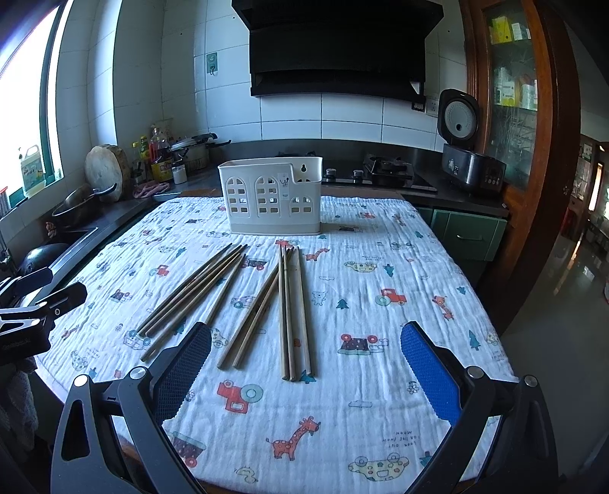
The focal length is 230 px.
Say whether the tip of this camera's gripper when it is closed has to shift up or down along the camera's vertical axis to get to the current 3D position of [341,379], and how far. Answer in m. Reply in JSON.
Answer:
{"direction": "down", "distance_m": 0.083}

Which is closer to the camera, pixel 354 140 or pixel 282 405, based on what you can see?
pixel 282 405

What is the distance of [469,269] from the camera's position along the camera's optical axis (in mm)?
874

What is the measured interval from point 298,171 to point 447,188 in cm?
78.0

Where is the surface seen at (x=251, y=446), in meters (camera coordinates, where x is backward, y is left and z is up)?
(-0.149, 0.045, -0.161)

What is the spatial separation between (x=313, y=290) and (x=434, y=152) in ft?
4.038

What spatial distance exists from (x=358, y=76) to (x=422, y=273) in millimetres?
1083

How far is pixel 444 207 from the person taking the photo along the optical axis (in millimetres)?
747

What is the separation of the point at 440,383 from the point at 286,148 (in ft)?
4.226

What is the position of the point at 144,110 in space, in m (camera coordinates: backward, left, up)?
(-0.899, 0.903, 0.848)

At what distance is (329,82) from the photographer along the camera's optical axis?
0.918 m

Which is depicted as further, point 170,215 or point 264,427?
point 170,215

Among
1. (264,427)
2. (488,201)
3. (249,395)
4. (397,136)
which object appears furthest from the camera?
(397,136)

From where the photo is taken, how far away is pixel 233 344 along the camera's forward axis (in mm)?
244

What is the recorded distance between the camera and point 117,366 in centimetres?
19.8

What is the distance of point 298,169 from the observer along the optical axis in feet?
1.445

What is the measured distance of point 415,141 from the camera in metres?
1.081

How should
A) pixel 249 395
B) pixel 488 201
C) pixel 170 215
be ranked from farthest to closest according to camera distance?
pixel 488 201, pixel 170 215, pixel 249 395

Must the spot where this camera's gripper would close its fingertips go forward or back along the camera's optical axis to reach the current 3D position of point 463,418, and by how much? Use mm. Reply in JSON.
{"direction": "back", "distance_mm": 87}

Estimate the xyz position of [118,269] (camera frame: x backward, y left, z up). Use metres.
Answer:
(-0.365, 0.375, -0.021)

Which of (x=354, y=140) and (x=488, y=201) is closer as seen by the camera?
(x=488, y=201)

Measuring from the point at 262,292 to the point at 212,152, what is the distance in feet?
3.968

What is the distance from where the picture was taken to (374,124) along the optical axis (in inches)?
41.85

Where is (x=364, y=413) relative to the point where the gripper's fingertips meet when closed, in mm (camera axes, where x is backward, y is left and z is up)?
(-46, -55, -104)

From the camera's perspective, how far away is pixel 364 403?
18.2cm

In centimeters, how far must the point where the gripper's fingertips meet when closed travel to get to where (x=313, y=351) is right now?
12.7

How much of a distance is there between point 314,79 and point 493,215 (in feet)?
3.423
